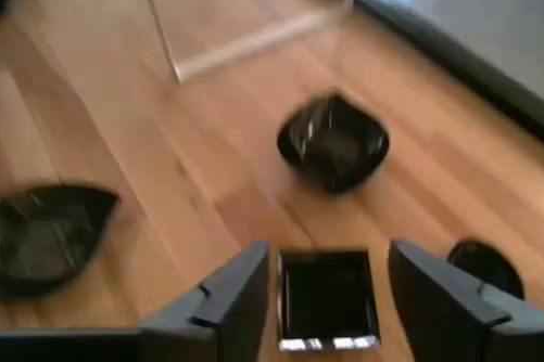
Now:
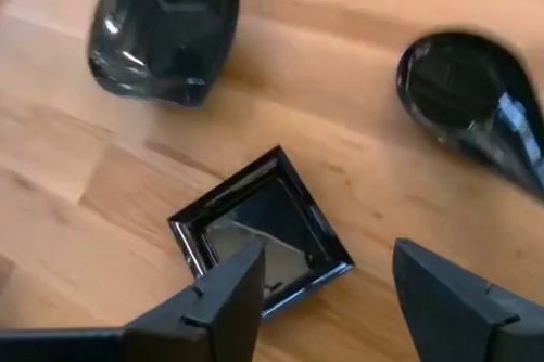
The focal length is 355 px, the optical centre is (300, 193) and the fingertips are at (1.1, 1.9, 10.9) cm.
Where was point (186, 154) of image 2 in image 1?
[300, 218]
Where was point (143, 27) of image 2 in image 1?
[316, 133]
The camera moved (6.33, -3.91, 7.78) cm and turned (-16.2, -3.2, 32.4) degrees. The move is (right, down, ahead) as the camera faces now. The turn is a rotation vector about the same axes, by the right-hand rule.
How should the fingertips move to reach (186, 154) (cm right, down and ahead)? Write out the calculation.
In image 1: (300, 218)
Lens distortion: small
With the camera's turn undone = (300, 218) rotated by (16.2, 3.2, -32.4) degrees = (305, 112)
Disparity in x = 305 - 186 = 119 px
Pixels from centre = 305 - 300 = 5 px
Depth = (focal length · move right - pixels from centre · move ahead) / disparity = (355 · 6.33 - 5 · 7.78) / 119 = (2247.15 - 38.9) / 119 = 2208.25 / 119 = 18.6 cm
Right of the camera = (x - centre x) · depth / focal length = (186 - 300) · 18.6 / 355 = -6.0 cm
Down from the camera = (y - centre y) · depth / focal length = (154 - 193) · 18.6 / 355 = -2.0 cm
Offset = (right, down, depth) - fingertips = (-6.0, -2.0, 18.6) - (1.1, 1.9, 10.9) = (-7.1, -3.9, 7.7) cm
If I closed now, would that point be between the fingertips? no
